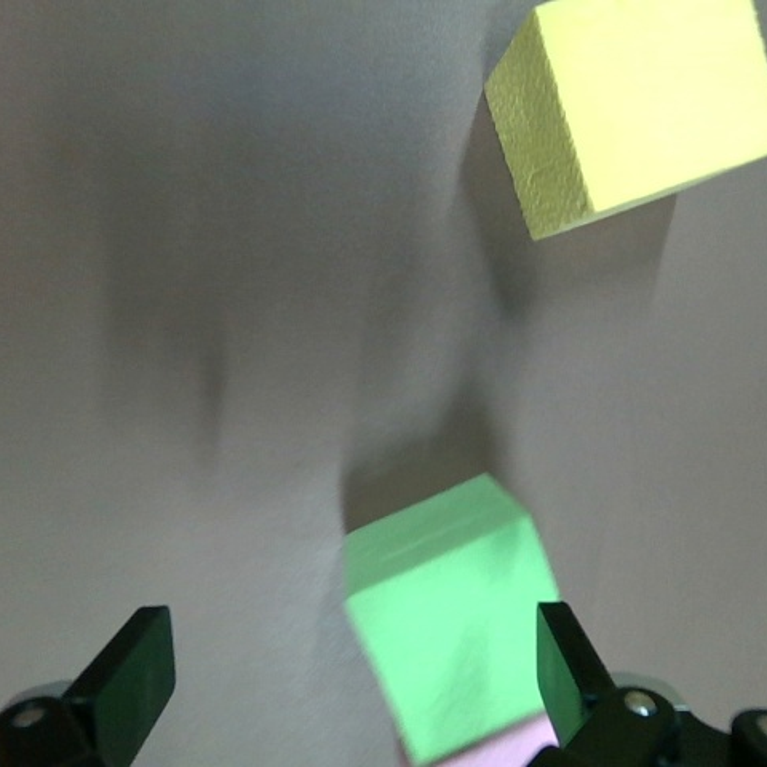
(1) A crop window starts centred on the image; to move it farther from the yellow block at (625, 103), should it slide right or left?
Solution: left
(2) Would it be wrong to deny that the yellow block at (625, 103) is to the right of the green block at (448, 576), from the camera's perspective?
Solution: yes
